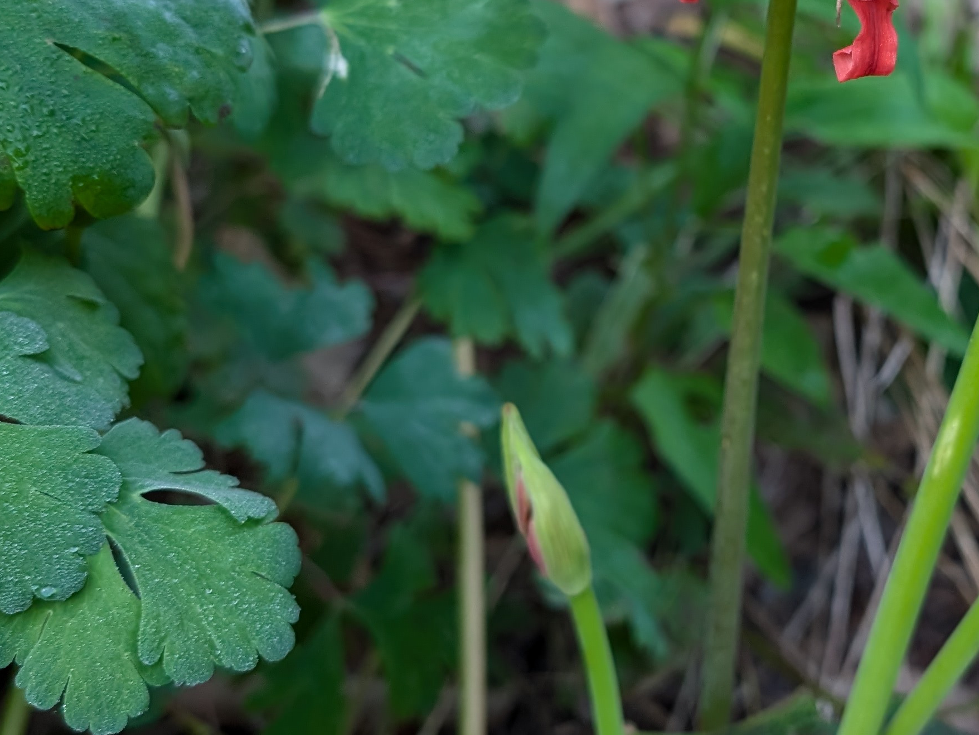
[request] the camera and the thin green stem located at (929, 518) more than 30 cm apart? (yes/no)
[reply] yes
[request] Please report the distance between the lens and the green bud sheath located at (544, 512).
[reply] 35.2 cm
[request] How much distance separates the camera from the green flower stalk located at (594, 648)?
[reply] 36.6 cm
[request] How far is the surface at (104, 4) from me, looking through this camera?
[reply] 35.8 cm
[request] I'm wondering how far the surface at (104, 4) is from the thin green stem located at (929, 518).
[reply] 15.9 cm
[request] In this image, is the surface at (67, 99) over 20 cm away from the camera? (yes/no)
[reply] yes
